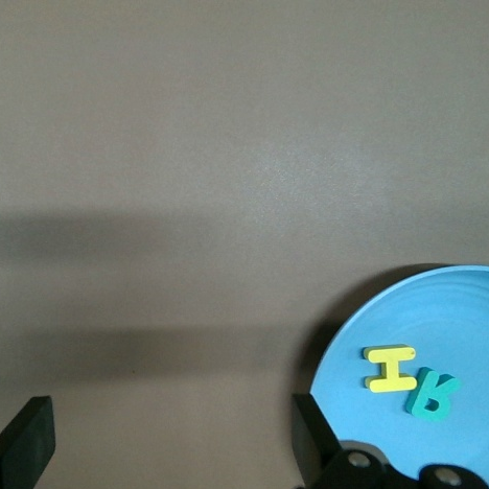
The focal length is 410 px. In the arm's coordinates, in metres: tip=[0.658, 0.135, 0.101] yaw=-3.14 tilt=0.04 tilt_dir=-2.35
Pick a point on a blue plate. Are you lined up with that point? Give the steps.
Blue plate: at (480, 315)
Spot straight below the gripper: (177, 328)
Offset right in the image: about 0.203 m
Offset up in the image: about 0.007 m
Image right, in the arm's axes = (cos(yaw), sin(yaw)) = (cos(-3.14), sin(-3.14)) = (-1.000, -0.002)
Image up, in the arm's axes = (-sin(yaw), cos(yaw)) = (0.002, -1.000)
Move = offset right * image right + offset up * image up = 0.203 * (-1.000, -0.002) + 0.007 * (0.002, -1.000) = (-0.203, -0.007) m
New position = tip + move = (0.658, 0.135) + (-0.203, -0.007) = (0.455, 0.128) m
Length of the move = sqrt((-0.203)^2 + (-0.007)^2) = 0.203 m
Lined up (within 0.02 m)? 0.203 >= 0.02, so no
